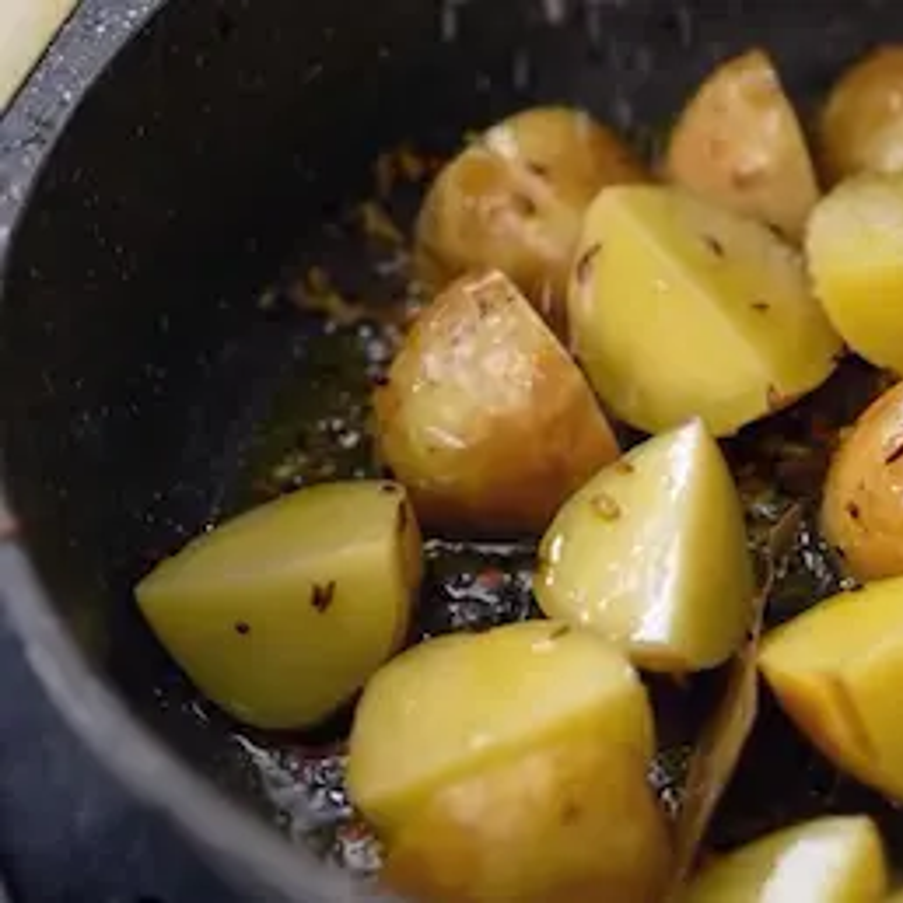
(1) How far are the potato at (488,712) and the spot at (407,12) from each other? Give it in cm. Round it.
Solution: around 16 centimeters
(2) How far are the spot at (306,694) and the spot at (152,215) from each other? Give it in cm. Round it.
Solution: around 9 centimeters
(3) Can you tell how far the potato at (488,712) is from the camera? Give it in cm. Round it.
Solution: around 50 centimeters
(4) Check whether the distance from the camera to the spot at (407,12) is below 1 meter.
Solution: yes
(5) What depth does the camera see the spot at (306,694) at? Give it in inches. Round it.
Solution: around 21 inches
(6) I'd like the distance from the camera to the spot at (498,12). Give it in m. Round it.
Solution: around 0.63 meters
